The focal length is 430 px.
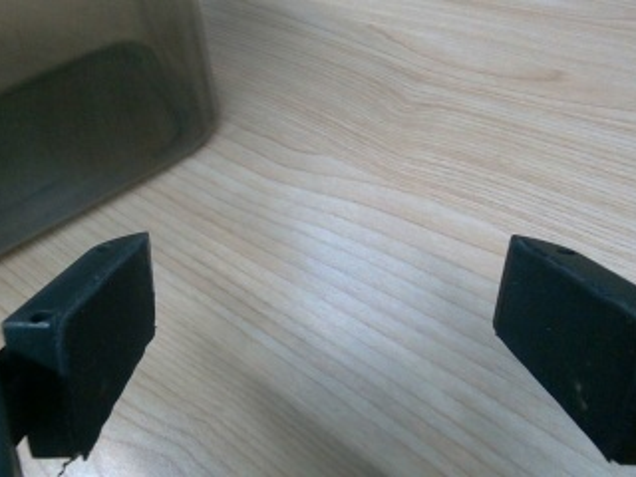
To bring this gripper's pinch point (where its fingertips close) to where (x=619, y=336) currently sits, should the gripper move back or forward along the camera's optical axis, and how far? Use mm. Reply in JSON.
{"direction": "back", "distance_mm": 43}

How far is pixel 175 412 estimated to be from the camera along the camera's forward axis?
124mm

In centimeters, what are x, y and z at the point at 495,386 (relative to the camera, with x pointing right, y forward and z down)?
(4.9, 12.4, 4.1)

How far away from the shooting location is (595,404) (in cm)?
7.4

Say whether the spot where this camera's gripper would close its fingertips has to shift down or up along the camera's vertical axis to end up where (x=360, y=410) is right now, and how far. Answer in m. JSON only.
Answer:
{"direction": "down", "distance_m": 0.040}

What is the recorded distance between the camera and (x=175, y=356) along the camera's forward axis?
0.438ft

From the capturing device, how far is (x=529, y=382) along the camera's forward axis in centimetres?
12.5

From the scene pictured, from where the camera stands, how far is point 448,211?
6.31 inches

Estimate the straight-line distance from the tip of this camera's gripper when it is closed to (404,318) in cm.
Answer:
4.1

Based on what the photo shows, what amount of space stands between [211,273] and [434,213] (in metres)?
0.083

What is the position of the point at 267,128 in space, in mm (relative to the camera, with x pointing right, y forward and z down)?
(-23, 194, -50)

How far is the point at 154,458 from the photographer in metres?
0.117

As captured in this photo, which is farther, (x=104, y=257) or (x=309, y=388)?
(x=309, y=388)

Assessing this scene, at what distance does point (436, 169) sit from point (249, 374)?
0.343 feet

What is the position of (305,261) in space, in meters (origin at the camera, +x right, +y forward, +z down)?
(-0.005, 0.152, 0.008)

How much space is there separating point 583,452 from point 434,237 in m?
0.073

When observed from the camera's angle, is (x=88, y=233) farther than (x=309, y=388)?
Yes

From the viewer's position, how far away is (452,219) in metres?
0.158

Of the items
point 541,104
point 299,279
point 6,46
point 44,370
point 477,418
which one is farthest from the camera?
point 6,46

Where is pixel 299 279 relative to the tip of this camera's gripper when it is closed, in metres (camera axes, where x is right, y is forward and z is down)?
(-0.006, 0.035, 0.005)

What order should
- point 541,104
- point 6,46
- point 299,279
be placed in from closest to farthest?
point 299,279, point 541,104, point 6,46

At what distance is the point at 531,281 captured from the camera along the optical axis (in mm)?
88

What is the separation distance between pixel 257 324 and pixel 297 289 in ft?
0.059

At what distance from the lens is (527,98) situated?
0.629ft

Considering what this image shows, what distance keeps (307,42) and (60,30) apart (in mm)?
166

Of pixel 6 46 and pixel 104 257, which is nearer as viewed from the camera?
pixel 104 257

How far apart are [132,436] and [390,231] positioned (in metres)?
0.106
